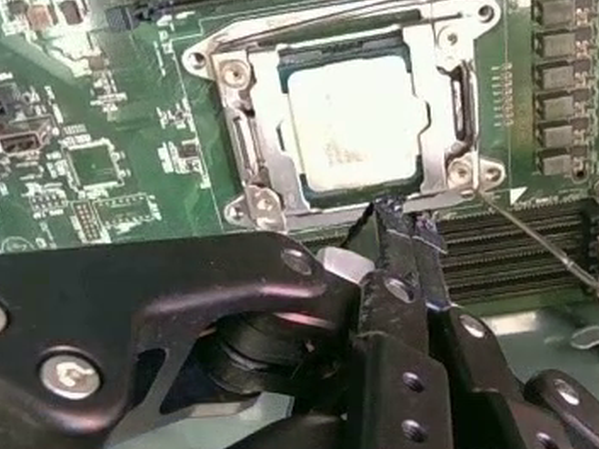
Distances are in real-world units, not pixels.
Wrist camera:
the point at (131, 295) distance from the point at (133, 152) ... 6.4 inches
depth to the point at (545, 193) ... 9.6 inches
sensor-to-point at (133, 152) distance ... 9.5 inches
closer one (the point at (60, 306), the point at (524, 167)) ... the point at (60, 306)
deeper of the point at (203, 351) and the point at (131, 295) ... the point at (203, 351)
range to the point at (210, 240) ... 4.2 inches
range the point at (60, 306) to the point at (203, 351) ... 1.3 inches
